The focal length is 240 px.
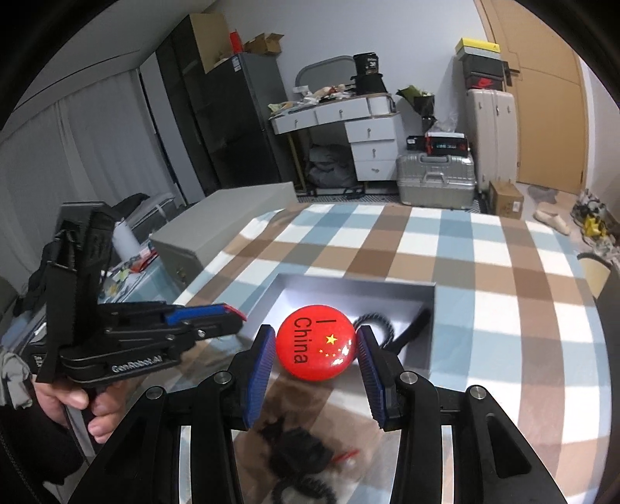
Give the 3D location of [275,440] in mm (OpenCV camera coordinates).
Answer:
(-40, 163, 184)

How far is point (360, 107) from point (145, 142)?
2.859m

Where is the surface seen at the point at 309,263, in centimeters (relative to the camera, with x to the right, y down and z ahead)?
(-1.4, -1.1, 40.5)

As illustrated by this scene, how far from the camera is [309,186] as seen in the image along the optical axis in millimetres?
2049

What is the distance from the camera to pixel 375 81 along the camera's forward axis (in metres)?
1.198

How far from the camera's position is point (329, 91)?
1.424 meters

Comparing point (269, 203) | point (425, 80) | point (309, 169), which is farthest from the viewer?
point (309, 169)

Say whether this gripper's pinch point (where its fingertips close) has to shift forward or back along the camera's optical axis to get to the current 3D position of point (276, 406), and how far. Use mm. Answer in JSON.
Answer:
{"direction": "forward", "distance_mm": 87}

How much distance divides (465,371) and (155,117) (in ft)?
11.836

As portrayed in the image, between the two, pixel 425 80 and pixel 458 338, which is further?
pixel 425 80

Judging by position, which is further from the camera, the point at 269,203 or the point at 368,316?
the point at 269,203

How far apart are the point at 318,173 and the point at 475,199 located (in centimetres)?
125.7

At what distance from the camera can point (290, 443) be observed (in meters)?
0.155

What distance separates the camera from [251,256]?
1.553ft

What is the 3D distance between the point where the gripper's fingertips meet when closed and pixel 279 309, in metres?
0.172

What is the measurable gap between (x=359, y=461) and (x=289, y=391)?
0.344 ft

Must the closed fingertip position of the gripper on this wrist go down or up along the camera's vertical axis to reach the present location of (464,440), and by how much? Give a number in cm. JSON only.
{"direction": "down", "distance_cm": 1.8}

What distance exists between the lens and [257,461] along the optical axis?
0.167m

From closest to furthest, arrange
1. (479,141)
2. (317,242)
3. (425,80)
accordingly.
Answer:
(317,242)
(479,141)
(425,80)

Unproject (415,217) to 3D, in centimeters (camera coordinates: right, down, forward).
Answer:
(19.7, -10.4, 44.3)

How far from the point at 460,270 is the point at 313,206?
39.1 centimetres

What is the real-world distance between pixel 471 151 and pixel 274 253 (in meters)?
1.569

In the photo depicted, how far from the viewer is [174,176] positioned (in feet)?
8.659

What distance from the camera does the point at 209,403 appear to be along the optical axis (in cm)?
6.3

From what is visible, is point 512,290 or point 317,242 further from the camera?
point 317,242

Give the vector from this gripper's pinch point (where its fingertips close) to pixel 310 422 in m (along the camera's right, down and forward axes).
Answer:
(-0.007, 0.110, 0.066)

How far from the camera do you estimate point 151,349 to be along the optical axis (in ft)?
0.355
